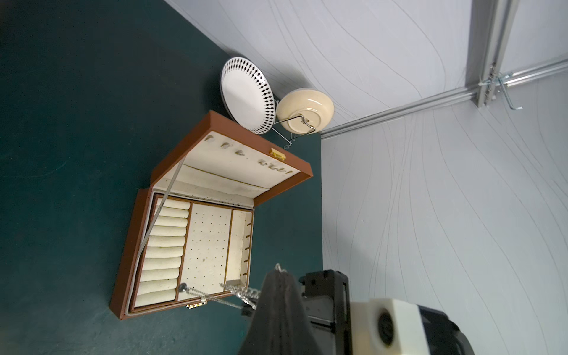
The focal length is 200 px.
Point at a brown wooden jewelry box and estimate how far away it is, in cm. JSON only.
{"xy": [235, 170], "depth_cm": 36.0}
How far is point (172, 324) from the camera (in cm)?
36.2
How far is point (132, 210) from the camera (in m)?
0.34
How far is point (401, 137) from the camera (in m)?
0.77
